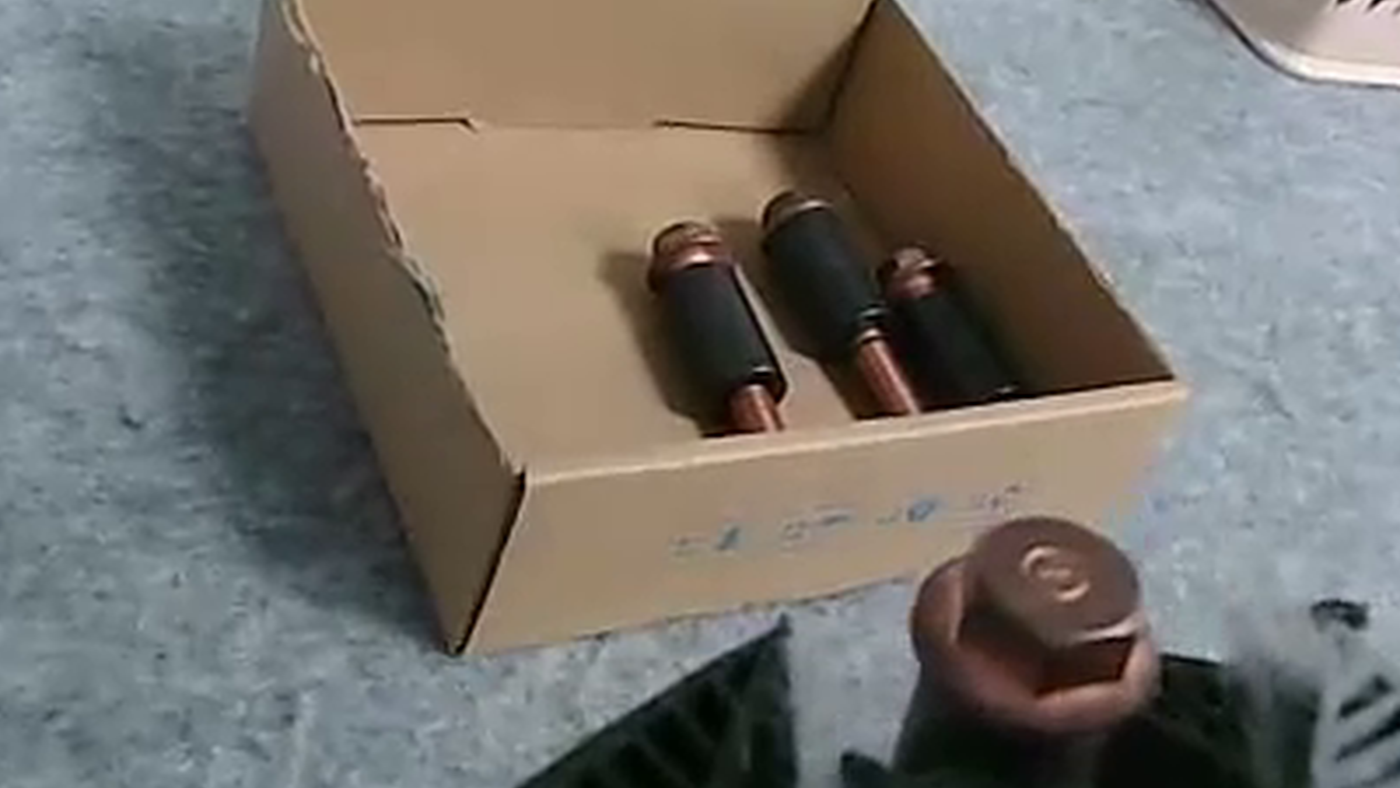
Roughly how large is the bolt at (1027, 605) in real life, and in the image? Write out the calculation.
Physical span ≈ 1.4 cm
Edge pixels: (964, 605), (1139, 605)
Span in pixels = 1139 − 964 = 175 px
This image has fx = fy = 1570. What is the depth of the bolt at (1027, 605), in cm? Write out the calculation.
Distance = focal length × physical span ÷ span in pixels = 1570 × 1.4 ÷ 175 = 12.6 cm
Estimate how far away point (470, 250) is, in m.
0.34
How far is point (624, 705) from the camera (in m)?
0.28
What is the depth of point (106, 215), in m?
0.31
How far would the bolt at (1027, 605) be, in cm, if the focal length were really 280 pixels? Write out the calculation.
Distance = focal length × physical span ÷ span in pixels = 280 × 1.4 ÷ 175 = 2.2 cm
